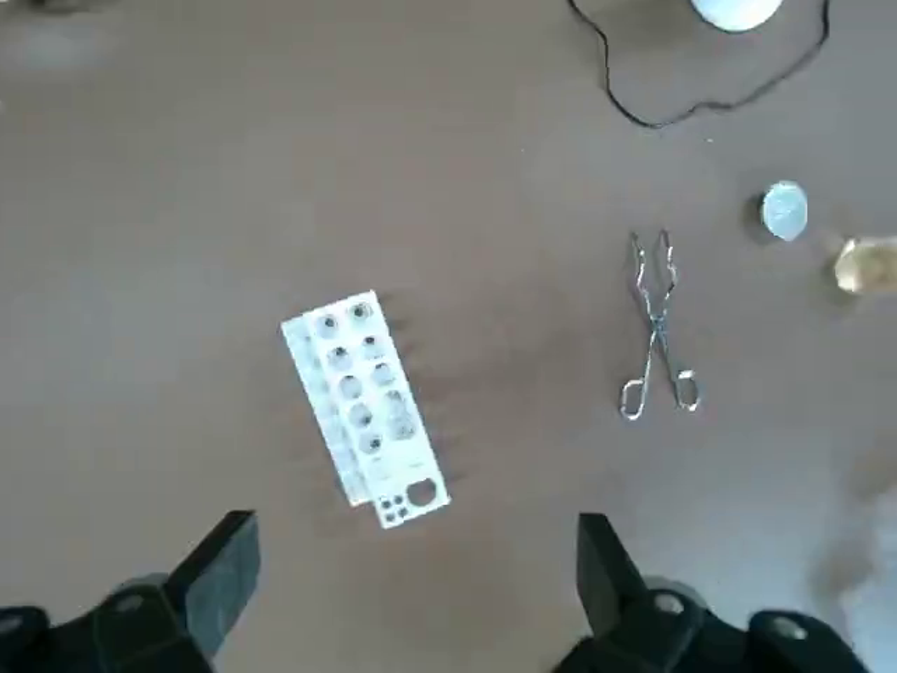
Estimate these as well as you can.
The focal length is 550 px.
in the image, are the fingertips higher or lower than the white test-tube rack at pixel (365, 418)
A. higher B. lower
B
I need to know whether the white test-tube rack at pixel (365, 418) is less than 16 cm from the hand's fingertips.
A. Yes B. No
B
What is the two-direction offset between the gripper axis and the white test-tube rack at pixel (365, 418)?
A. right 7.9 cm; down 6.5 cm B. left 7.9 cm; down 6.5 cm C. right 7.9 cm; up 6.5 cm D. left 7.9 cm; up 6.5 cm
B
